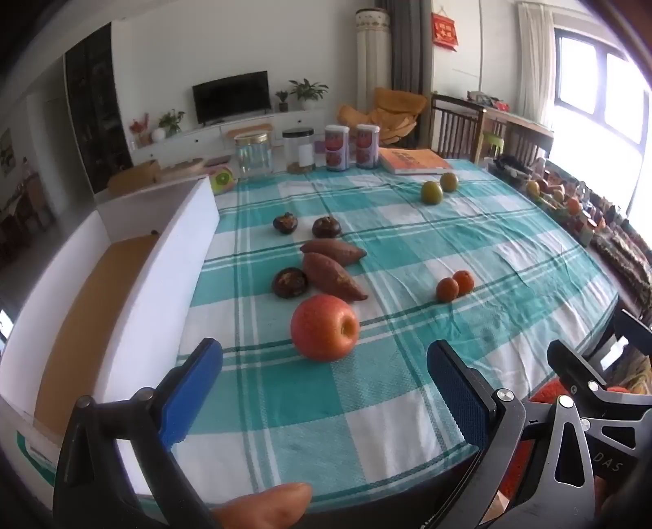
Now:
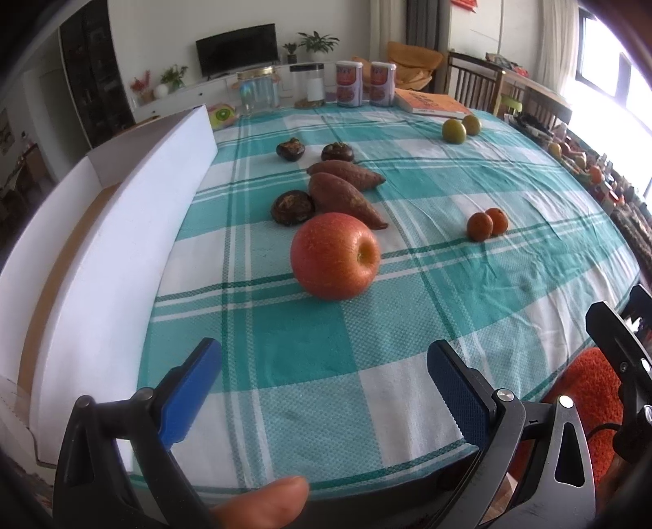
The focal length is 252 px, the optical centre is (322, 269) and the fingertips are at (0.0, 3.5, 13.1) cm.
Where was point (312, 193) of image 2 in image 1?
[305, 271]
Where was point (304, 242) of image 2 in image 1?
[300, 323]
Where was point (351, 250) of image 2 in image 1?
[335, 327]
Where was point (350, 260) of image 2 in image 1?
[335, 334]
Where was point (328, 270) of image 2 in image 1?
[319, 341]
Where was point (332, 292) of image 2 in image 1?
[323, 357]
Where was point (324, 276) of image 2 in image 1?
[316, 345]
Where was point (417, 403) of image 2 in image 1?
[391, 435]
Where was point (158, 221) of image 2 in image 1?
[176, 292]
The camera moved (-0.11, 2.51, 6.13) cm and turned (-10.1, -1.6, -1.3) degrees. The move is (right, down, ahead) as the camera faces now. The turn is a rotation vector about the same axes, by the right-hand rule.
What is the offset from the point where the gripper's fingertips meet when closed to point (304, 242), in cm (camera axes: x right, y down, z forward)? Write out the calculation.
Same point in image 1: (300, 323)
Lens distortion: small
With the camera's turn undone = (300, 323) rotated by (10.1, 1.6, 1.3) degrees = (307, 277)
Parallax in y = 277 - 242 = 35 px
Pixels from centre = 277 - 269 = 8 px
Depth = (focal length × move down - pixels from centre × move ahead) / parallax = (252 × 2.51 - 8 × 6.13) / 35 = (632.52 - 49.04) / 35 = 583.48 / 35 = 16.7 cm
Right of the camera = (x - centre x) × depth / focal length = (304 - 322) × 16.7 / 252 = -1.2 cm
Down from the camera = (y - centre y) × depth / focal length = (242 - 269) × 16.7 / 252 = -1.8 cm
Offset = (right, down, depth) - fingertips = (-1.2, -1.8, 16.7) - (0.0, 3.5, 13.1) = (-1.2, -5.3, 3.6) cm
Would the fingertips close on that exact spot? no
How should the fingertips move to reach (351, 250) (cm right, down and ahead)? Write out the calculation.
Same point in image 1: (335, 327)
Lens distortion: small
With the camera's turn undone = (335, 327) rotated by (10.1, 1.6, 1.3) degrees = (341, 282)
Parallax in y = 282 - 250 = 32 px
Pixels from centre = 282 - 269 = 13 px
Depth = (focal length × move down - pixels from centre × move ahead) / parallax = (252 × 2.51 - 13 × 6.13) / 32 = (632.52 - 79.69) / 32 = 552.83 / 32 = 17.3 cm
Right of the camera = (x - centre x) × depth / focal length = (351 - 322) × 17.3 / 252 = 2.0 cm
Down from the camera = (y - centre y) × depth / focal length = (250 - 269) × 17.3 / 252 = -1.3 cm
Offset = (right, down, depth) - fingertips = (2.0, -1.3, 17.3) - (0.0, 3.5, 13.1) = (2.0, -4.8, 4.2) cm
Would the fingertips close on that exact spot? no
